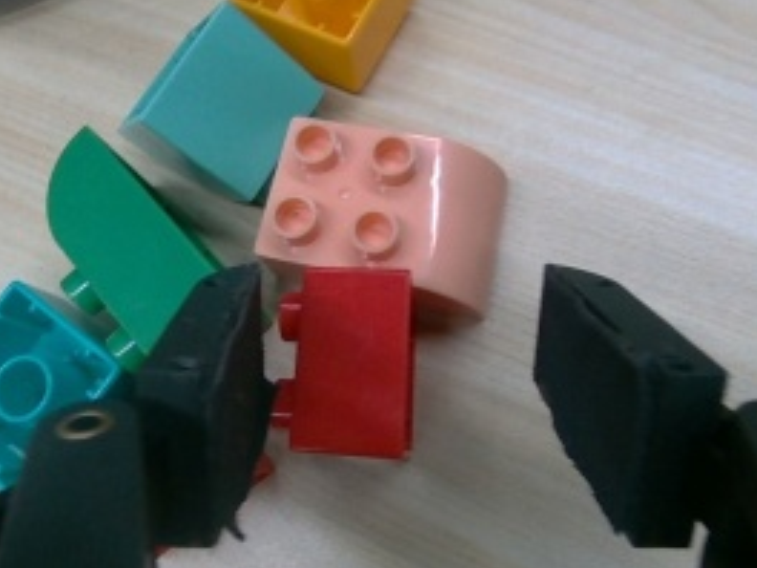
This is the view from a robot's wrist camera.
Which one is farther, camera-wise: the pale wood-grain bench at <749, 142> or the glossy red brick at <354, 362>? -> pale wood-grain bench
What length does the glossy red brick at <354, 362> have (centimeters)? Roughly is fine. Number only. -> 3
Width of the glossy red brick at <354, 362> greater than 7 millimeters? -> Yes
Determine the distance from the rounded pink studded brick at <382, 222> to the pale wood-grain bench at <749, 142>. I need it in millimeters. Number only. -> 87
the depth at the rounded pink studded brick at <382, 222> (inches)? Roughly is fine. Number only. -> 5
